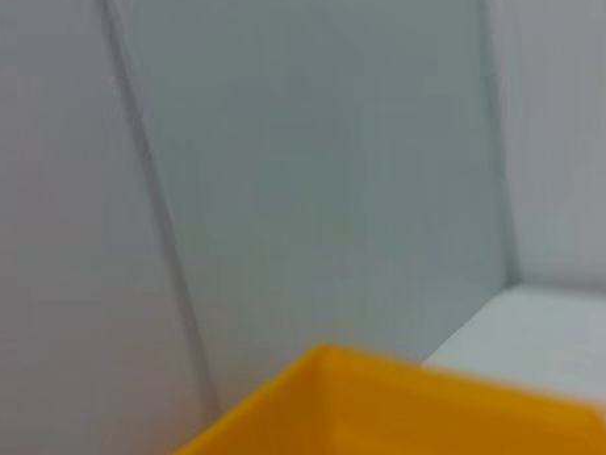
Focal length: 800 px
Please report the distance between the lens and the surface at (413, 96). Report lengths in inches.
26.4 inches, roughly.
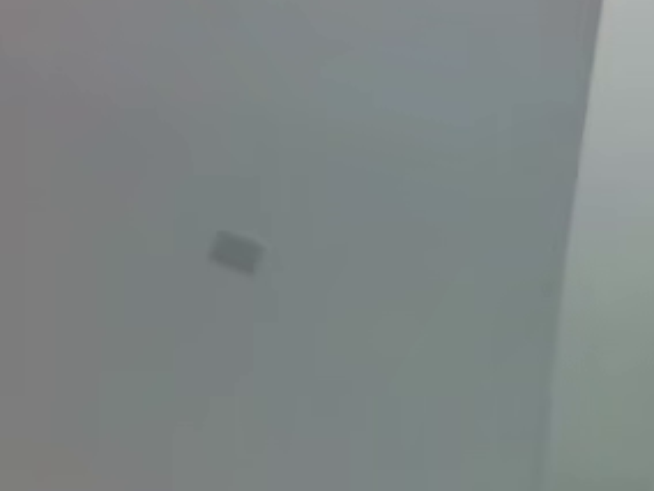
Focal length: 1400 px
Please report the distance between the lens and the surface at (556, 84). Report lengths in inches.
33.3 inches, roughly.
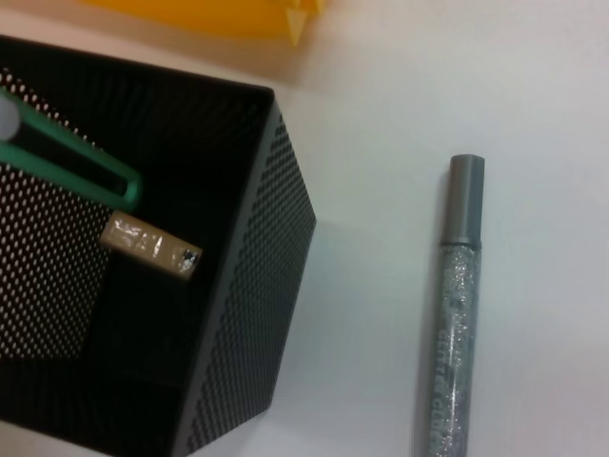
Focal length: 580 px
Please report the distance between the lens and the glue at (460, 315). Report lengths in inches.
7.6 inches, roughly.
